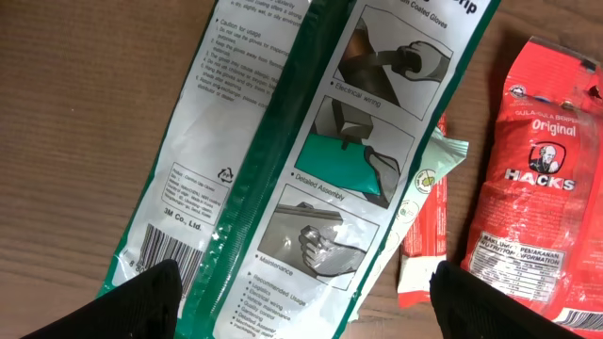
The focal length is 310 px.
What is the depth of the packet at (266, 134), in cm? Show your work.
Physical size ≈ 12.6 cm
Endpoints: (181, 94), (400, 198)
Size in the image = √((400 - 181)² + (198 - 94)²) = 242 px
Distance = focal length × physical size / size in the image = 310 × 12.6 / 242 = 16.1 cm
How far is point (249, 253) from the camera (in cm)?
15.9
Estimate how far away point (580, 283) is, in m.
0.170
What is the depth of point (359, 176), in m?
0.148
